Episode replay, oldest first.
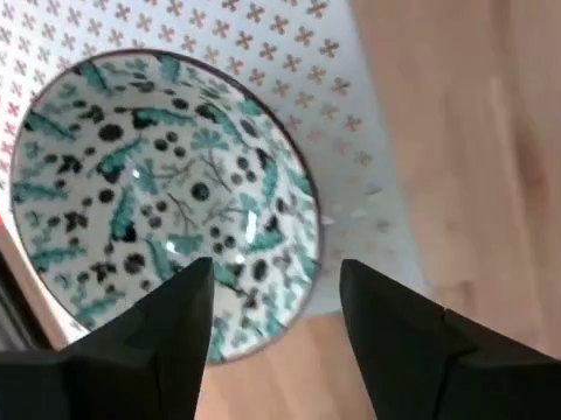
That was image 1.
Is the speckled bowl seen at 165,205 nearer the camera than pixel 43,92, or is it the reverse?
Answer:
Pixel 43,92.
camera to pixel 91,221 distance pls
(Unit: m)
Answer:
0.162 m.
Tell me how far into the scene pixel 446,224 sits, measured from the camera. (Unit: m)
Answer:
0.310 m.
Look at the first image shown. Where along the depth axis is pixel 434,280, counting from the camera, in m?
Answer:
0.326 m.
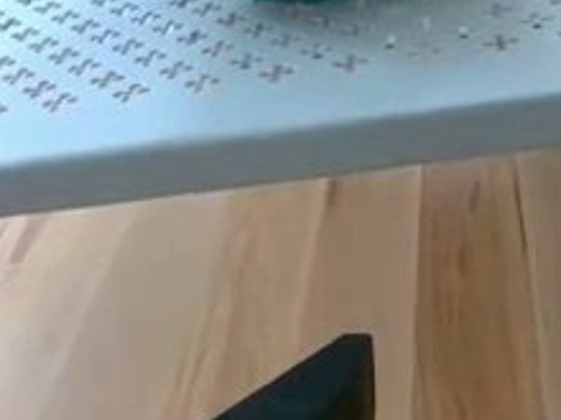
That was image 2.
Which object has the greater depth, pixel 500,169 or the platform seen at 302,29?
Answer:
Pixel 500,169.
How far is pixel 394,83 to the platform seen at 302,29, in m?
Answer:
0.040 m.
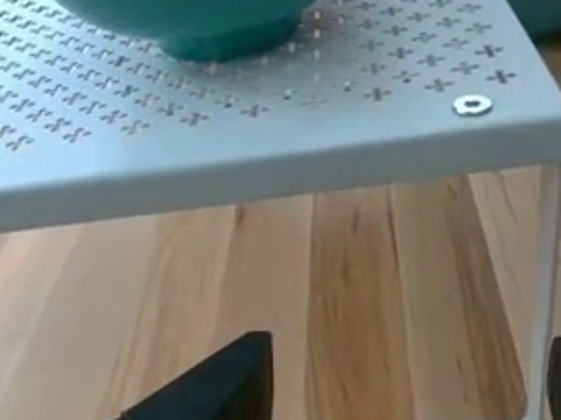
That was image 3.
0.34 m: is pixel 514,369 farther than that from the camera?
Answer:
Nope.
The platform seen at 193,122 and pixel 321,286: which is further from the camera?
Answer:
Pixel 321,286.
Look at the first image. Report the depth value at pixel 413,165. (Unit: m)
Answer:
0.301 m.
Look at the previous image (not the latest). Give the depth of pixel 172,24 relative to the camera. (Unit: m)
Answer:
0.215 m.
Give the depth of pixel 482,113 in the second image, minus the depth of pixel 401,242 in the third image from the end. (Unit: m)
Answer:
-0.027 m.
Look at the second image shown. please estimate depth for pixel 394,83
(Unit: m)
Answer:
0.164 m.
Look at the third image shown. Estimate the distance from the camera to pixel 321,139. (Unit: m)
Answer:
0.159 m.
